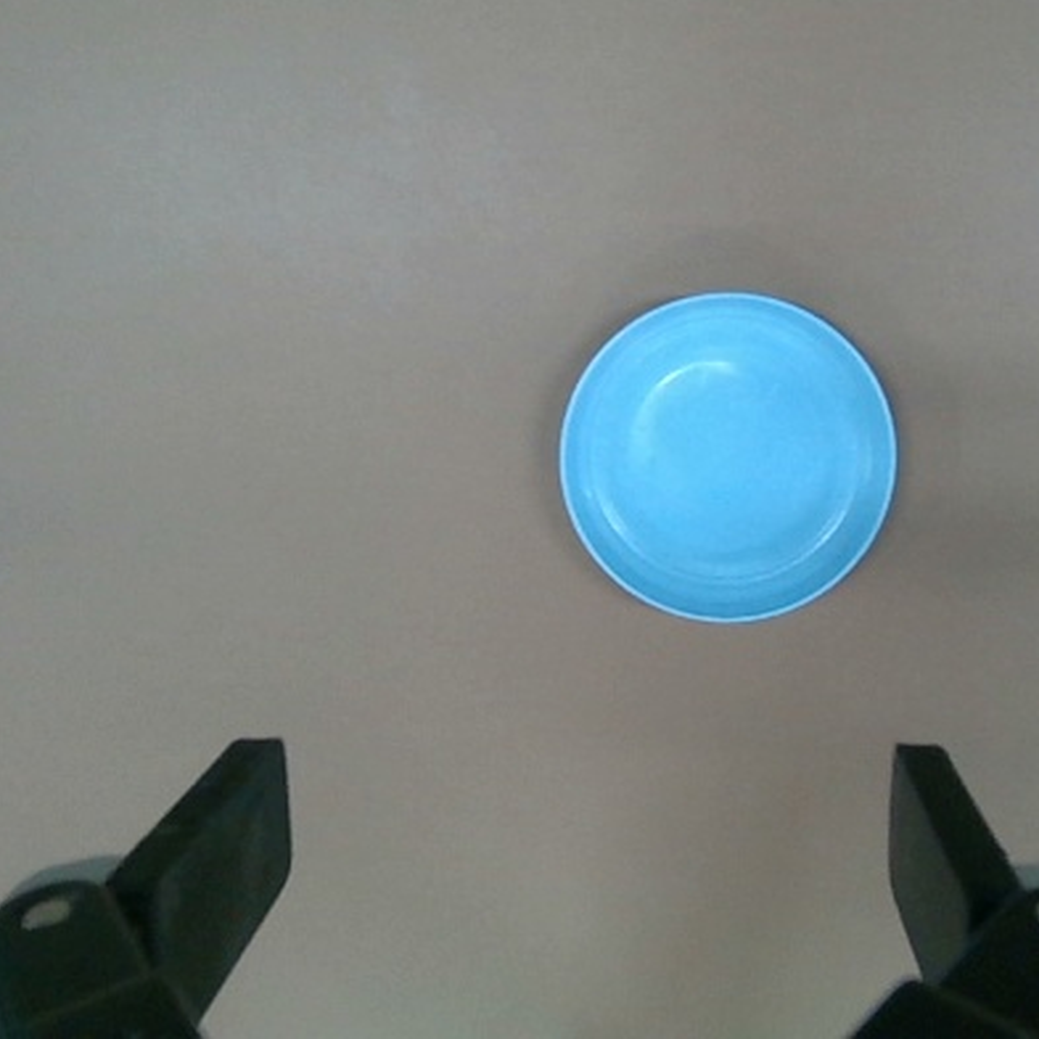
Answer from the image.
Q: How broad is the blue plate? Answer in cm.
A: 20.1 cm
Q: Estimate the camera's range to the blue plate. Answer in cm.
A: 63.1 cm
